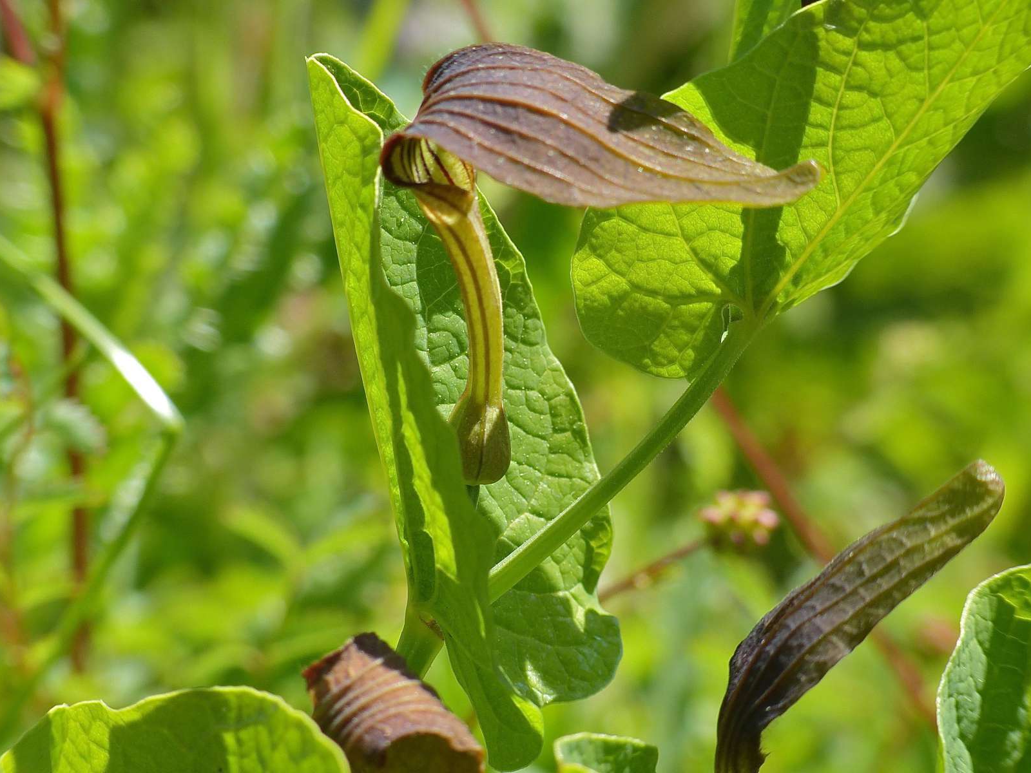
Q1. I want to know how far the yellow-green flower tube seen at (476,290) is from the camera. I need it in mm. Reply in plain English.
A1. The distance from the camera to the yellow-green flower tube seen at (476,290) is 123 mm.

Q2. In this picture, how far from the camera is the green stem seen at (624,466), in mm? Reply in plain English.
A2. From the viewpoint of this photo, the green stem seen at (624,466) is 122 mm away.

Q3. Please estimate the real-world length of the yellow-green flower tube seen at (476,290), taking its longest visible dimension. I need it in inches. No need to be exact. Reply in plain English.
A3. Tip to tip, the yellow-green flower tube seen at (476,290) measures about 1 in.

